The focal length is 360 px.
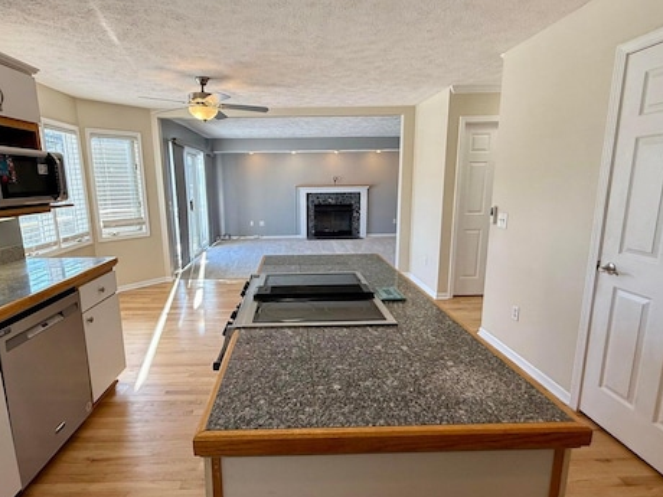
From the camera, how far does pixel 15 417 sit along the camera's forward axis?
139 centimetres

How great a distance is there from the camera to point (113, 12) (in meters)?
1.94

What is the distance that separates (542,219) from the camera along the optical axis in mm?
2483

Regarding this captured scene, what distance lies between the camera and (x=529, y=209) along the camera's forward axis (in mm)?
2594

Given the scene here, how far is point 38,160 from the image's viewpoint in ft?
6.13

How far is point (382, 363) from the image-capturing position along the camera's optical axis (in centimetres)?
102

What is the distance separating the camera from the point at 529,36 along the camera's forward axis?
8.34ft

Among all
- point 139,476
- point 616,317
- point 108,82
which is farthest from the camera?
point 108,82

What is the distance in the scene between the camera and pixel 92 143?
157 inches

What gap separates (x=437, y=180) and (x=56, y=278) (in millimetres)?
3788

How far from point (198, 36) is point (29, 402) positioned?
2.31 meters

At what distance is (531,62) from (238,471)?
9.67 ft

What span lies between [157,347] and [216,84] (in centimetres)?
255

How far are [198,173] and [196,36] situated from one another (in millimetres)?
4961

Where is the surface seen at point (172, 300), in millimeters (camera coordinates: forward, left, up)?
(4150, 1945, -634)

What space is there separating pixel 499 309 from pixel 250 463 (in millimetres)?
2661

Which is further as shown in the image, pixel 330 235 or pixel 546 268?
pixel 330 235

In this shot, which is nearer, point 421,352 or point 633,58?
point 421,352

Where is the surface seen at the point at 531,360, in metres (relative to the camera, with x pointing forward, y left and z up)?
(2.62, -1.37, -0.79)

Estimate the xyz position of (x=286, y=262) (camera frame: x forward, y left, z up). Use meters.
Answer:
(2.13, 0.28, -0.09)

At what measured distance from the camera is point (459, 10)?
2.13 m

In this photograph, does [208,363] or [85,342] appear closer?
[85,342]

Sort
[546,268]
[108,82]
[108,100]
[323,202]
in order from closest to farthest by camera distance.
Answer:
[546,268] → [108,82] → [108,100] → [323,202]
